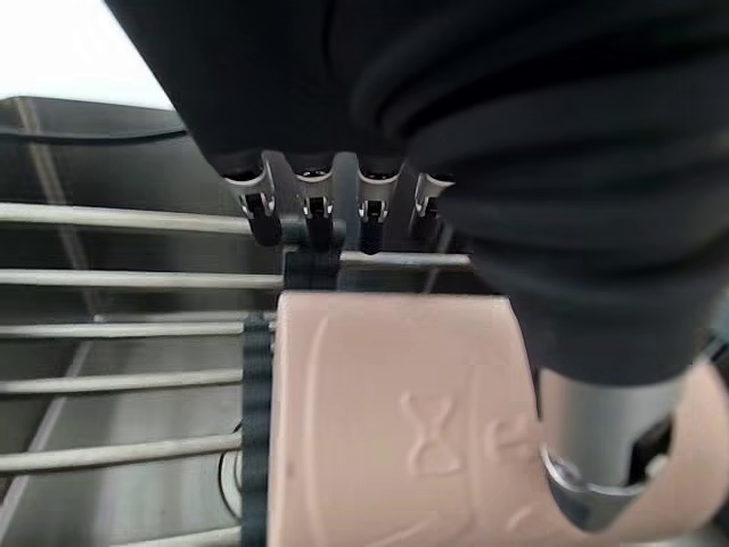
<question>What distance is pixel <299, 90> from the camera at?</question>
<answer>7.2 centimetres</answer>
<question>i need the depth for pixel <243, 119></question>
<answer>8.1 centimetres</answer>
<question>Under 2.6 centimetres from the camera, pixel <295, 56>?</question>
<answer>Nope</answer>
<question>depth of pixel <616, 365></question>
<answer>6.8 centimetres</answer>
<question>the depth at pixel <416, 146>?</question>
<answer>6.9 centimetres</answer>
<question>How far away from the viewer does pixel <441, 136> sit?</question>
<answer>6.3 centimetres</answer>
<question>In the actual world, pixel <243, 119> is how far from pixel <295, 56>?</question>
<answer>2.3 centimetres</answer>
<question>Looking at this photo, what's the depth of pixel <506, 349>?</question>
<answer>10.2 centimetres</answer>
